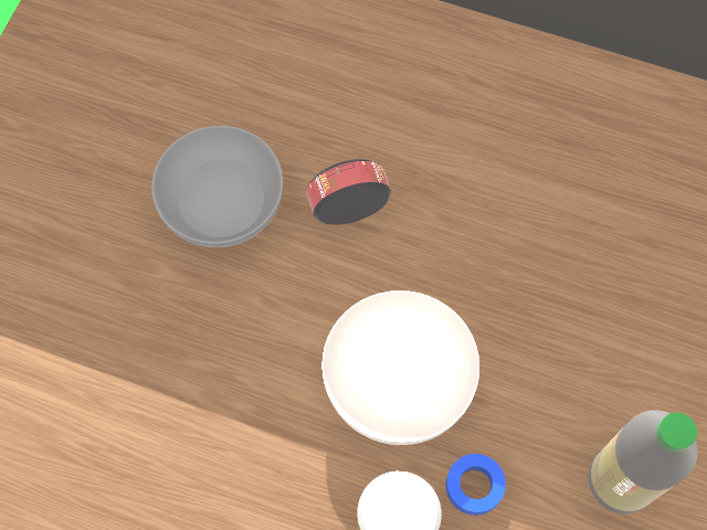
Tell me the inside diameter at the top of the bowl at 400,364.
5.9 inches.
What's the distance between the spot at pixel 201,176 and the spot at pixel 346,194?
7.2 inches.
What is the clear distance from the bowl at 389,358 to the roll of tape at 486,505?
1.3 inches.
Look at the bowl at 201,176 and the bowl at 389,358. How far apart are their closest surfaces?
5.3 inches.
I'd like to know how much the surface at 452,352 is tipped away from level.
47°.
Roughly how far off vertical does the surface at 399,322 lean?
46°.
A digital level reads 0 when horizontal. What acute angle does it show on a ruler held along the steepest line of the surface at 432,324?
53°.
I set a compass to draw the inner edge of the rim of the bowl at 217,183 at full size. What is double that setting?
5.3 inches.
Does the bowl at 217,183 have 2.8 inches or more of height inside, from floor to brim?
No.
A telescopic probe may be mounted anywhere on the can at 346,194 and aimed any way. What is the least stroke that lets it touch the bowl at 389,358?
4.2 inches.
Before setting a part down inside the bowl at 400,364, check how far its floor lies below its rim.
2.3 inches.
